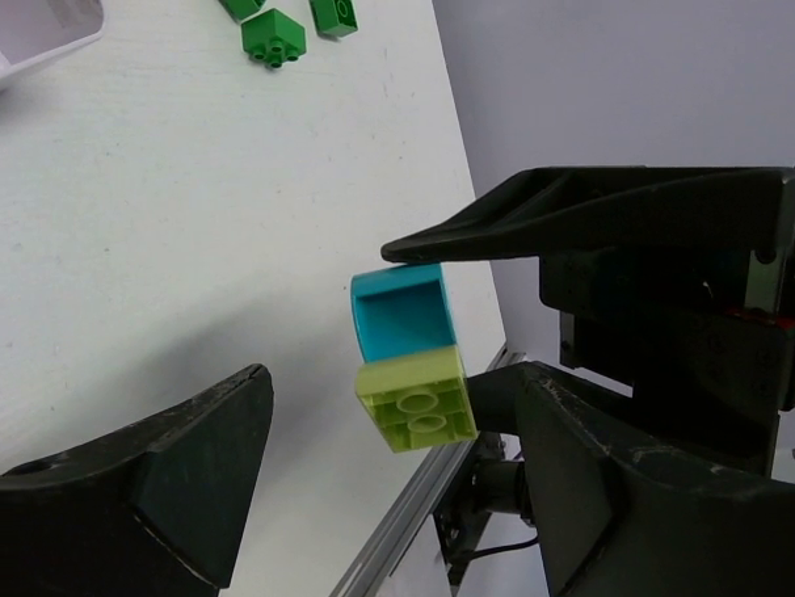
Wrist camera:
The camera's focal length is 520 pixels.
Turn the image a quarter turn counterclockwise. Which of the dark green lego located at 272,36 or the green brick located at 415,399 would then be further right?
the green brick
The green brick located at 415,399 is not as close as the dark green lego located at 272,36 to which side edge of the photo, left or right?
left
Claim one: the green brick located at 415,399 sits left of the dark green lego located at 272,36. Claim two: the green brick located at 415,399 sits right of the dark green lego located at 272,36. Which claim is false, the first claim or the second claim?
the first claim
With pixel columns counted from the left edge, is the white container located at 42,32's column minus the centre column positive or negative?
negative
